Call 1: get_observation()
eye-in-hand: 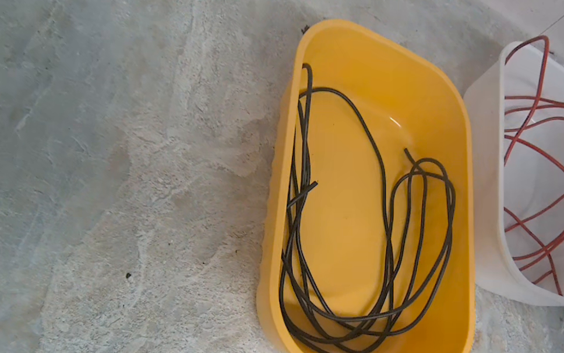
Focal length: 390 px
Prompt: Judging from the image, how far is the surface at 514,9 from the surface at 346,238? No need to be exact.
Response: Around 431 mm

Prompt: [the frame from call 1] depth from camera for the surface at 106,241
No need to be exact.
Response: Around 259 mm

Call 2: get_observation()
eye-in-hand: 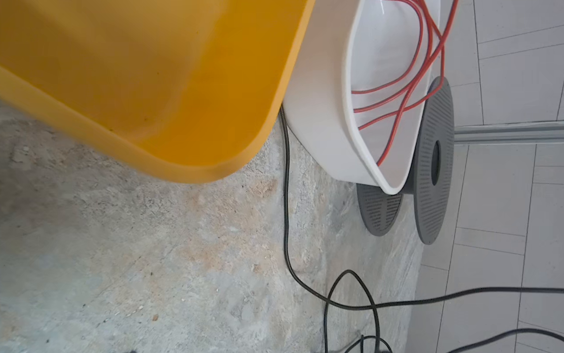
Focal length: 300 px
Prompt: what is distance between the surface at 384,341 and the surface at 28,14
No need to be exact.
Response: Around 564 mm

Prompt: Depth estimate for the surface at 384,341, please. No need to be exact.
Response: Around 494 mm

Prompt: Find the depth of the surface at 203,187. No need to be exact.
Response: Around 185 mm

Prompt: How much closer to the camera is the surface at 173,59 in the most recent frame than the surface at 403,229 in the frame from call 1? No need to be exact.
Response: 182 mm

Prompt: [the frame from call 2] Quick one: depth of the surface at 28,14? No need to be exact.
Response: Around 111 mm

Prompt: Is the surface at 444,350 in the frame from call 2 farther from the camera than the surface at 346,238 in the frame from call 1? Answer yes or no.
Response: Yes

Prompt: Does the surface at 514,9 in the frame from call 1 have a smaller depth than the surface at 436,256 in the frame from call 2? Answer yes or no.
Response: Yes

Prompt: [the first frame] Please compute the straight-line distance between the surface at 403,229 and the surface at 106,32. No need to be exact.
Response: Around 273 mm

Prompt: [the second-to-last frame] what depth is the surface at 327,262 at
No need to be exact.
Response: Around 307 mm

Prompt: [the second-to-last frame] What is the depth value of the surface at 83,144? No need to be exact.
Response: Around 277 mm

